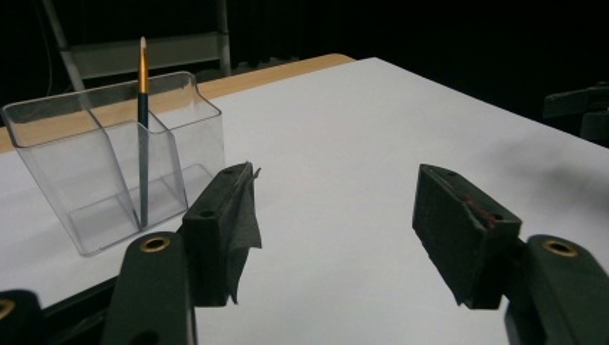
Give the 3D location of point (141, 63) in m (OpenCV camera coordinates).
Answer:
(-0.130, -0.086, 0.246)

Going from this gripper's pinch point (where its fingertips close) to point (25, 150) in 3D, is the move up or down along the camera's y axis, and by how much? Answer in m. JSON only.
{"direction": "up", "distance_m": 0.020}

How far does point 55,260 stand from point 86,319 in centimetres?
23.2

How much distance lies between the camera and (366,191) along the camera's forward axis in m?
0.326

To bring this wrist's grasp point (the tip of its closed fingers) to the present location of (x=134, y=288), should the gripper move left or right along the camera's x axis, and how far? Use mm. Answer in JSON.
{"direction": "left", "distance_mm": 38}

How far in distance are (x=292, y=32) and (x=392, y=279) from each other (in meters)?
2.535

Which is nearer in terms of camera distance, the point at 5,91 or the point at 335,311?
the point at 335,311

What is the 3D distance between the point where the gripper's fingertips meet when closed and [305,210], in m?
0.186

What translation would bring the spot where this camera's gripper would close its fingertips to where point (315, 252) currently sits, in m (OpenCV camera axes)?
(-0.001, 0.059, 0.147)

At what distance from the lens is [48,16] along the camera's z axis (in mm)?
1244

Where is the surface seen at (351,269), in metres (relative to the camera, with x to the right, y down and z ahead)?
(0.037, 0.078, 0.250)

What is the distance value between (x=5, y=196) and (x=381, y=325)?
33.6cm

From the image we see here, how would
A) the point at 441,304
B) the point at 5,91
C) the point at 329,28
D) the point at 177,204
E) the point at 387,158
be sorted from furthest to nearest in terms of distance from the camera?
the point at 5,91, the point at 329,28, the point at 387,158, the point at 177,204, the point at 441,304

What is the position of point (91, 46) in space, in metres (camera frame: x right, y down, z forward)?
(-0.972, -0.573, 1.405)

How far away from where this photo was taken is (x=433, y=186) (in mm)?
91

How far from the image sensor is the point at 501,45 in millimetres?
720

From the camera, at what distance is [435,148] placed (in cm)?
40.4

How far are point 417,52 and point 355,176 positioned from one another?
75.1 cm

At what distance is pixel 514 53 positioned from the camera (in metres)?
0.699

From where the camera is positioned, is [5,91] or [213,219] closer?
[213,219]

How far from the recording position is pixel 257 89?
490mm

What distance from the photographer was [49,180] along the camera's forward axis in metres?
0.190

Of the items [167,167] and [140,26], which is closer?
[167,167]

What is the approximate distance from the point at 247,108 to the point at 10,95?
6.184ft

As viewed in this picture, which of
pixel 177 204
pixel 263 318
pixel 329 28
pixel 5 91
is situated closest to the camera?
pixel 263 318

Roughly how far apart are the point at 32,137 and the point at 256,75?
0.418 meters

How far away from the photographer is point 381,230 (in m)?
0.285
